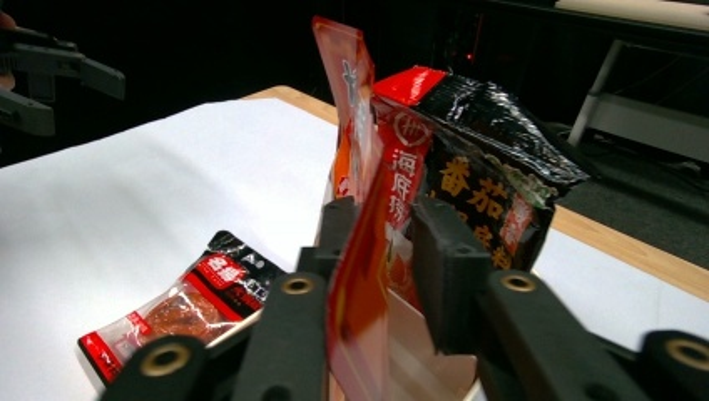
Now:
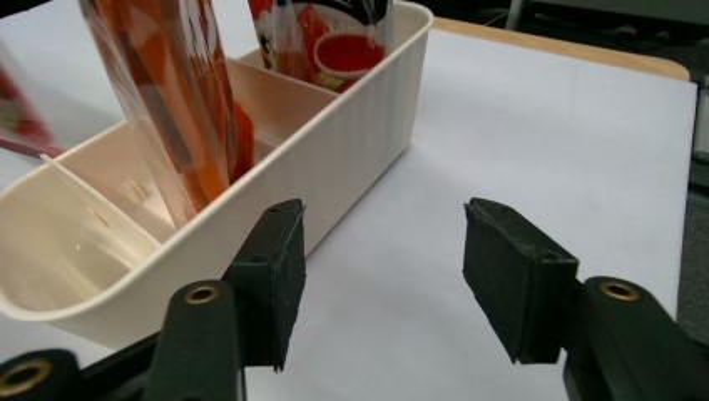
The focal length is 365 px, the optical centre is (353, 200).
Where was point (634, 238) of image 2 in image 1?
out of view
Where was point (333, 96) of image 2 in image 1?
hidden
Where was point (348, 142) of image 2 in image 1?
out of view
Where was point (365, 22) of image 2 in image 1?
hidden
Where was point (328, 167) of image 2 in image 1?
out of view
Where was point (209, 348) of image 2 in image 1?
on the gripper
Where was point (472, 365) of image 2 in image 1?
out of view
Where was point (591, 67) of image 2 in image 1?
[673, 293]
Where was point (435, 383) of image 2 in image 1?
out of view
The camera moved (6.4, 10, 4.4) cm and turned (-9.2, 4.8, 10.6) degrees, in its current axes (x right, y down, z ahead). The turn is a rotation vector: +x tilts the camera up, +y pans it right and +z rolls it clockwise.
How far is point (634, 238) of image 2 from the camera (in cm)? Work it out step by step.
Same point in image 1: out of view, so can't triangulate
Estimated depth ≈ 21.5 cm
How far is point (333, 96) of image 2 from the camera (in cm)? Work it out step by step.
Same point in image 1: hidden, so can't triangulate
Estimated depth ≈ 21.1 cm
